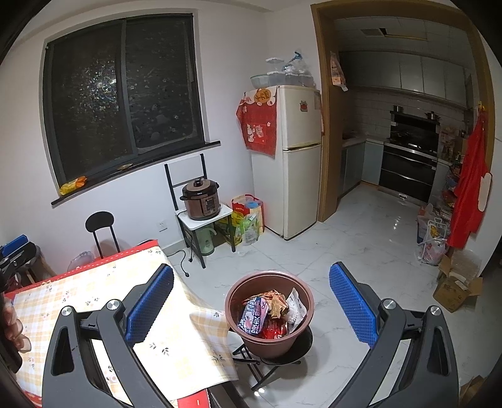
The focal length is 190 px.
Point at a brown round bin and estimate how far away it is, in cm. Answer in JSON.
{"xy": [269, 326], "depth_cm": 50.5}
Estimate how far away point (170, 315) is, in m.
0.421
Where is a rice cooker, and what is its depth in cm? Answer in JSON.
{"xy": [200, 201], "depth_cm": 134.7}
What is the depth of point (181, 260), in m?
1.678
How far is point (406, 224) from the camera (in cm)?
177.3
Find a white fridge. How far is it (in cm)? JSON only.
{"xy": [298, 156], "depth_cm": 147.3}
